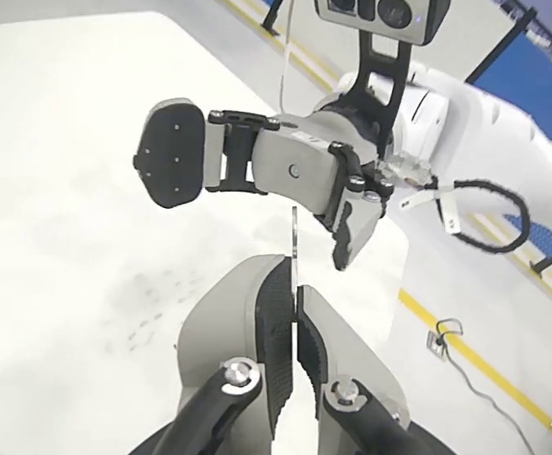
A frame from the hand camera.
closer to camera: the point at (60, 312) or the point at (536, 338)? From the camera's viewpoint, the closer of the point at (60, 312) and the point at (536, 338) is the point at (60, 312).
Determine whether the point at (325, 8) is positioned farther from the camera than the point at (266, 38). nope
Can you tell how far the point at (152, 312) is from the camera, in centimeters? The estimated depth of the point at (152, 312) from the camera is 33.8 cm.
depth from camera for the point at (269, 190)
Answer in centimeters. The point at (269, 190) is at a depth of 25.8 cm.
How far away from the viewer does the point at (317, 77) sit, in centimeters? By my estimate, the point at (317, 77) is 336.6 cm from the camera.
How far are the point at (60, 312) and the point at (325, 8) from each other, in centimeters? The point at (60, 312) and the point at (325, 8) are 27.2 cm apart.
